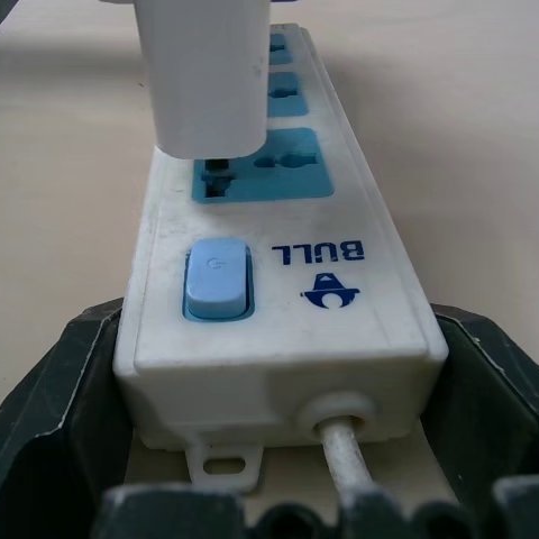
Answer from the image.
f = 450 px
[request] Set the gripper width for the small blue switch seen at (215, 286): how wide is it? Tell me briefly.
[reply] Maybe 0.011 m.
